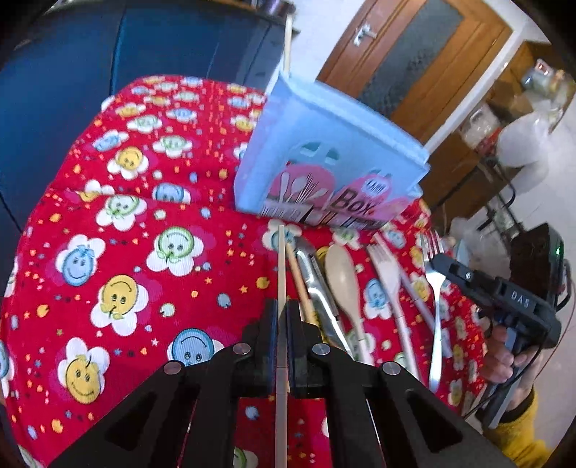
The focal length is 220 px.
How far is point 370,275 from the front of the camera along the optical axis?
7.84 inches

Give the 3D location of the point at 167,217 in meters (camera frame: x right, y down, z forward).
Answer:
(-0.090, -0.013, 0.150)

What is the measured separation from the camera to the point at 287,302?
114 millimetres

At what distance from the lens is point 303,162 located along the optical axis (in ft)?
0.496

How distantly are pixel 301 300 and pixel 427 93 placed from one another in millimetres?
1581

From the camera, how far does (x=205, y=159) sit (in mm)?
205

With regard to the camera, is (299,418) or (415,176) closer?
(299,418)

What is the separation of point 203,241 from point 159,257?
0.035 m

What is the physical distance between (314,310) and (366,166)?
0.381 ft

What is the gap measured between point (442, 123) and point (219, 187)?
5.233 ft

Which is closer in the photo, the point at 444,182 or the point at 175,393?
the point at 175,393

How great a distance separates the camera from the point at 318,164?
0.155m

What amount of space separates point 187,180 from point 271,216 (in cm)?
8.9

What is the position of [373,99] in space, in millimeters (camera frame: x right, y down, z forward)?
(557, -889, 1205)

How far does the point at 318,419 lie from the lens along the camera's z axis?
0.107m

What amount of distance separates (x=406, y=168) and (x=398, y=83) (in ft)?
4.643

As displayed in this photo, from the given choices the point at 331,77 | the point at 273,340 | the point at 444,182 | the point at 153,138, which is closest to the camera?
the point at 273,340

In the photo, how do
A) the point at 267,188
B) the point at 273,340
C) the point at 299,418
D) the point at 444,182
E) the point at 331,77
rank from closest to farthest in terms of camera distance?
1. the point at 273,340
2. the point at 299,418
3. the point at 267,188
4. the point at 444,182
5. the point at 331,77

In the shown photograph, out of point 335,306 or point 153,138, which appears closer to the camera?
point 335,306

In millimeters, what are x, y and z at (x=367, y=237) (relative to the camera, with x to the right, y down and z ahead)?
(88, 3, 239)

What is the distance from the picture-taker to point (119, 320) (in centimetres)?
9.6

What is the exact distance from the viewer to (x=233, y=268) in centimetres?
14.9

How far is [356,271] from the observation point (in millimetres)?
195
